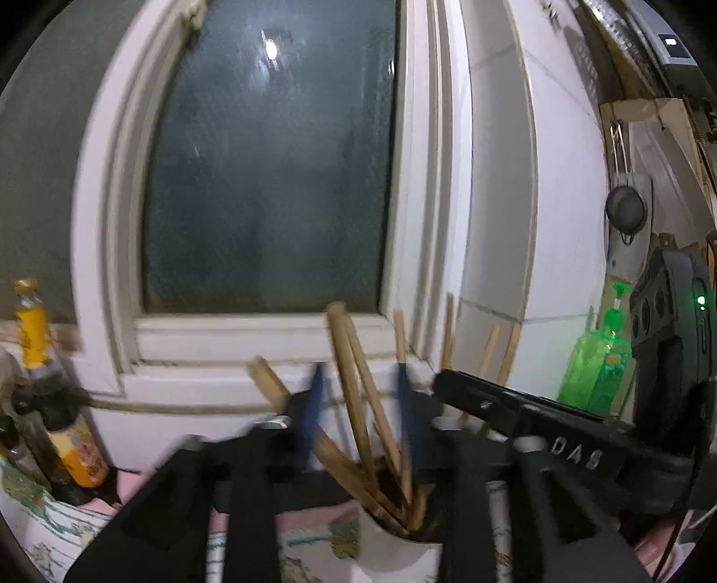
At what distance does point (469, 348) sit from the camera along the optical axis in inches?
12.90

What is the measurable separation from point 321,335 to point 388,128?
0.292 metres

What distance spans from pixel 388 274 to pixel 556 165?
0.262 m

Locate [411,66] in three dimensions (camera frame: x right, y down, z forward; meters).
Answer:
(0.081, -0.338, 0.288)

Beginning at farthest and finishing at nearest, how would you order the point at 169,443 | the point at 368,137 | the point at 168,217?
the point at 368,137, the point at 168,217, the point at 169,443

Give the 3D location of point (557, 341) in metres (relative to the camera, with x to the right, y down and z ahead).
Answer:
(0.269, 0.055, 0.295)

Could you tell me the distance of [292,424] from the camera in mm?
76

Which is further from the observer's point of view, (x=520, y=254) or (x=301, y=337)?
(x=301, y=337)

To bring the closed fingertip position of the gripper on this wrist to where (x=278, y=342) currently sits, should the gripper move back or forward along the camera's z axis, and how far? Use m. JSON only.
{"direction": "forward", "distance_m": 0.195}

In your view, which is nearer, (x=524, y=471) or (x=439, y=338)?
(x=524, y=471)

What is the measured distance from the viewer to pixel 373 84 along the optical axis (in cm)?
29.1

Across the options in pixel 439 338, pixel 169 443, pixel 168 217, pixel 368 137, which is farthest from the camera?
pixel 439 338

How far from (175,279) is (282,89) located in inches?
10.82

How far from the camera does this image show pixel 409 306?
0.367 metres

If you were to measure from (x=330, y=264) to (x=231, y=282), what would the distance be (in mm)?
128

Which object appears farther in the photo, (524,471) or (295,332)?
(295,332)

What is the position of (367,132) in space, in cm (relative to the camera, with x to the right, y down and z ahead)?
(1.5, -21.5, 31.1)

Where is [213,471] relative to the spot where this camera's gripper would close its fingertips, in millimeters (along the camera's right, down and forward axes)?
(-39, 13, -72)

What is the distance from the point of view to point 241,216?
301 millimetres

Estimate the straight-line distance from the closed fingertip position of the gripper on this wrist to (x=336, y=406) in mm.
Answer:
190

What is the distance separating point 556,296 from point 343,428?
30.2cm

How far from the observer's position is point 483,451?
0.209 ft

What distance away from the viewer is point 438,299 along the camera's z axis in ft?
1.146

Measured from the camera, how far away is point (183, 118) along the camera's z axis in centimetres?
23.6

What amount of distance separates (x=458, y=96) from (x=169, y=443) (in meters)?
0.559

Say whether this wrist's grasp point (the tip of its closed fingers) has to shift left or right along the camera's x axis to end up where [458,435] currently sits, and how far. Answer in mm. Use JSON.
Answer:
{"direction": "right", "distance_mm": 31}

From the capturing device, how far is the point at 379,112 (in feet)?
1.013
